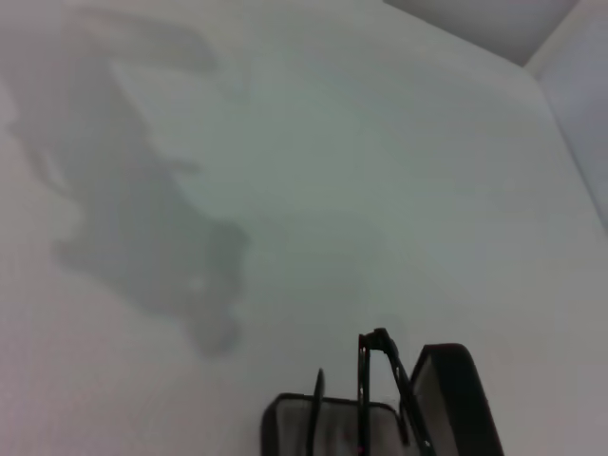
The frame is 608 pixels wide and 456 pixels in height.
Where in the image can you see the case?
(446, 399)

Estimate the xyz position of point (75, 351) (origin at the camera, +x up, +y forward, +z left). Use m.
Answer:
(-0.060, 0.286, 0.116)

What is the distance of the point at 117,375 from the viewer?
11.39 inches

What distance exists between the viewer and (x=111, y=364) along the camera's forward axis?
0.291 meters

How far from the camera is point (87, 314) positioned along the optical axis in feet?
0.982

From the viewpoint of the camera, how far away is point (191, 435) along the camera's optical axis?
28.9 centimetres

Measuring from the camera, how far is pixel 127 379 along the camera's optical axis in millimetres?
290

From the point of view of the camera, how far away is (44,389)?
0.271 metres

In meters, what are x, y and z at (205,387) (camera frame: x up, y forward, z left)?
(-0.084, 0.306, 0.056)

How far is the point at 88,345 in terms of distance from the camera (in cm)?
29.1

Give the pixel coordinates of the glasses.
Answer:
[368, 386]

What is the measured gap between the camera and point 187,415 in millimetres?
294
